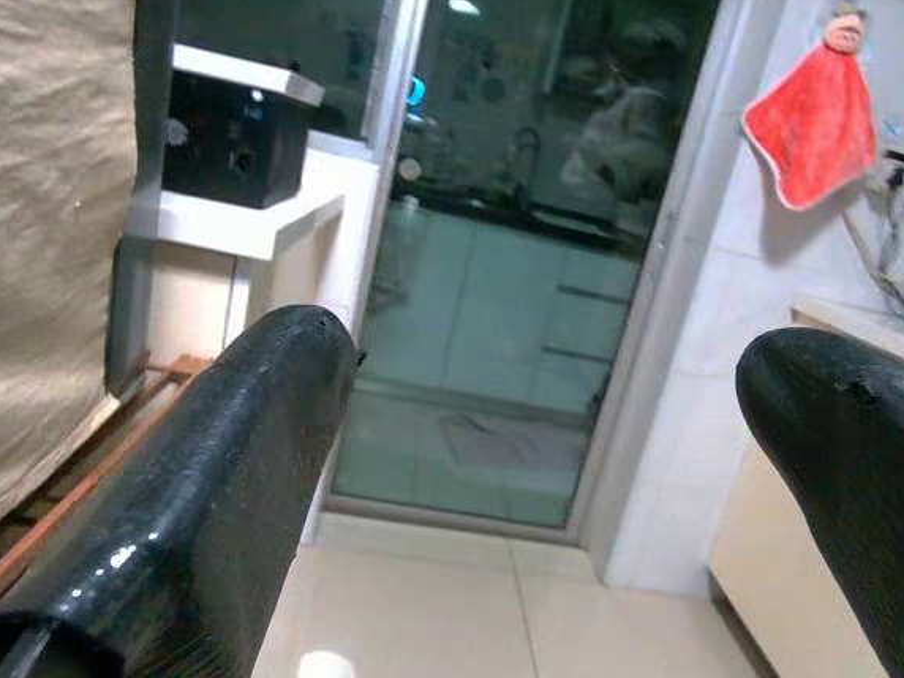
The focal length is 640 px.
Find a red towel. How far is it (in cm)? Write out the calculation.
Location: (813, 108)
Endpoints: (787, 75), (873, 159)
Size in the image = sqrt((873 - 787)**2 + (159 - 75)**2) = 120 px
Physical size ~ 19.7 cm
Depth = focal length * physical size / size in the image = 640 * 19.7 / 120 = 105.1 cm
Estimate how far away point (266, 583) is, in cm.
7.2
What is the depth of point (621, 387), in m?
1.301
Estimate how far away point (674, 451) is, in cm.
122.0
